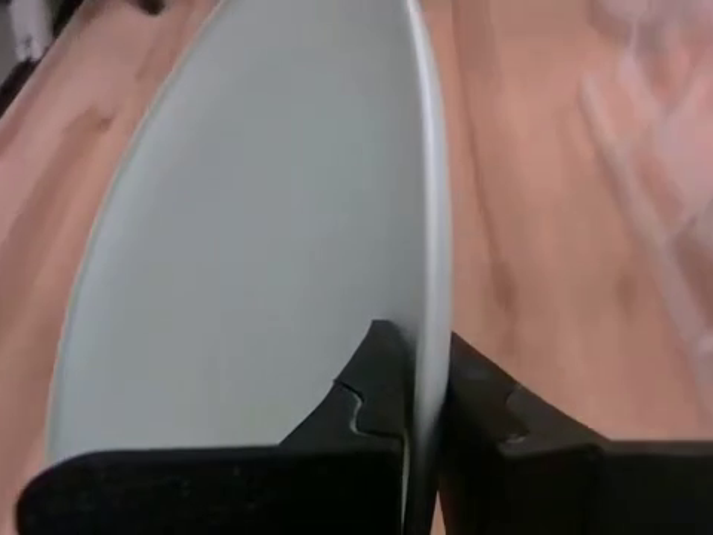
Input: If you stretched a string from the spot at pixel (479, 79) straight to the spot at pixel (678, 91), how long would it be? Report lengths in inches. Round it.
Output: Approximately 6 inches.
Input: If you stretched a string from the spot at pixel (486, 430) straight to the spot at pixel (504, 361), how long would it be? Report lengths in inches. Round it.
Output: Approximately 7 inches.
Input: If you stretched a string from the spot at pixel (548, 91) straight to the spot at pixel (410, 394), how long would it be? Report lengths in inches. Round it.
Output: Approximately 13 inches.
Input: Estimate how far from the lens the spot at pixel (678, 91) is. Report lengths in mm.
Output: 333 millimetres or so.
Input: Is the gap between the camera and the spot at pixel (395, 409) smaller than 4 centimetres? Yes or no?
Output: no
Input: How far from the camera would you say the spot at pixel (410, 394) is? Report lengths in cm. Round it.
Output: Roughly 8 centimetres from the viewpoint.
